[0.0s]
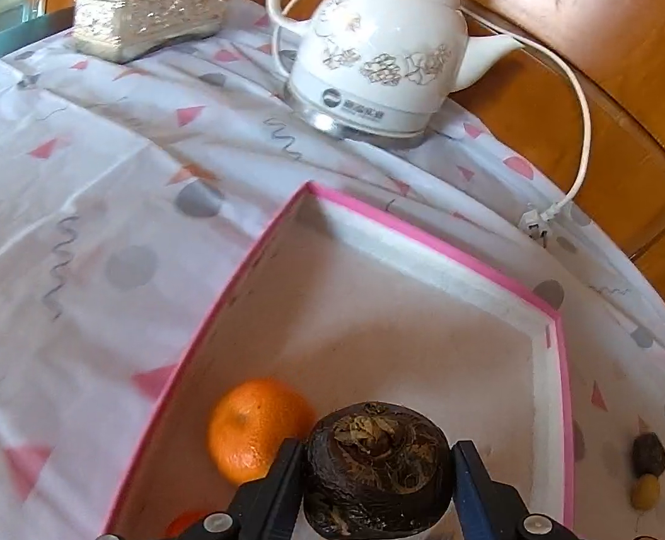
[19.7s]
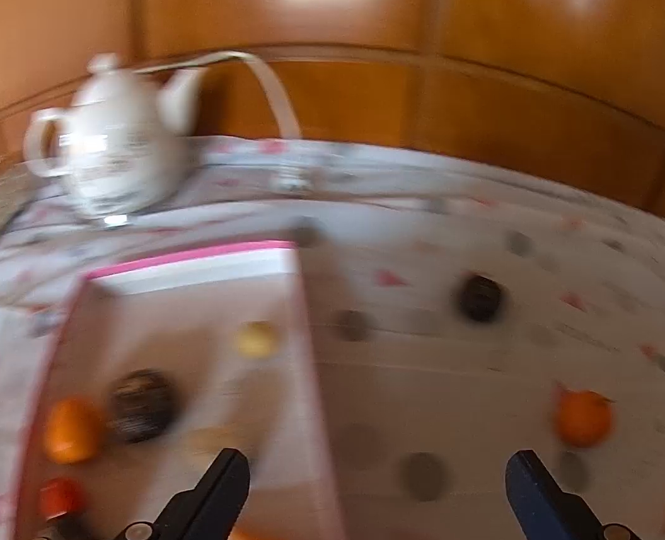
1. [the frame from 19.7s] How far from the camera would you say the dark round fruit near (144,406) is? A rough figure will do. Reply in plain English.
Roughly 194 mm from the viewpoint.
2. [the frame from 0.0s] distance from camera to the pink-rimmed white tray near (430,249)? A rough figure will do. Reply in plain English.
229 mm.
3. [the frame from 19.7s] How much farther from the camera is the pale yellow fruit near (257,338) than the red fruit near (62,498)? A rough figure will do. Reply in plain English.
Around 93 mm deeper.
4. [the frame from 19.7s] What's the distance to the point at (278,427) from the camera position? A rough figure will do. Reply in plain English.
211 mm, roughly.
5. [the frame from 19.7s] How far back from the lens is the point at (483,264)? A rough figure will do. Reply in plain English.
Approximately 351 mm.
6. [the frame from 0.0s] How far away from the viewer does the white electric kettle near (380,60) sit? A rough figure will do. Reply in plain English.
Around 281 mm.
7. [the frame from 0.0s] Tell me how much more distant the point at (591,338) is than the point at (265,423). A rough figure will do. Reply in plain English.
That's about 156 mm.
